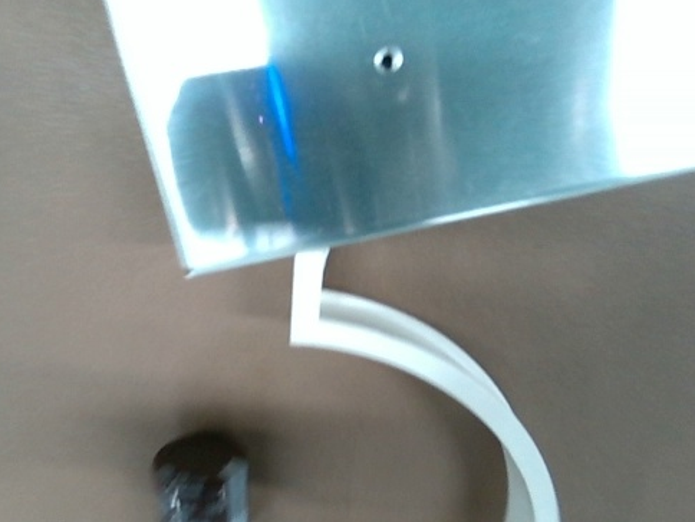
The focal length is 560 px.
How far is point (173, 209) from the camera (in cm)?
12.1
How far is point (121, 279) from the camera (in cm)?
16.9
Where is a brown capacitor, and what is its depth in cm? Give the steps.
Location: (200, 469)
Edges: (161, 516), (247, 516)
Apparent size = 247 - 161 = 86 px
Real size ≈ 2.7 cm
Distance = focal length * real size / apparent size = 560 * 2.7 / 86 = 17.6 cm
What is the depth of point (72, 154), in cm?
15.6
